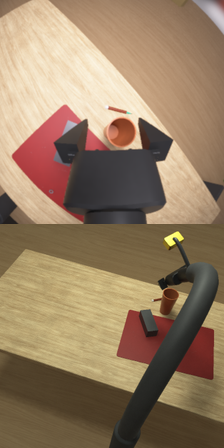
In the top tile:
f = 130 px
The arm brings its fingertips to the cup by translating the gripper 2.6 cm to the right, 14.0 cm down and 12.7 cm forward.
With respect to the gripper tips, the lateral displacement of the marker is 1.7 cm to the right.
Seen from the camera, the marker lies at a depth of 40.1 cm.
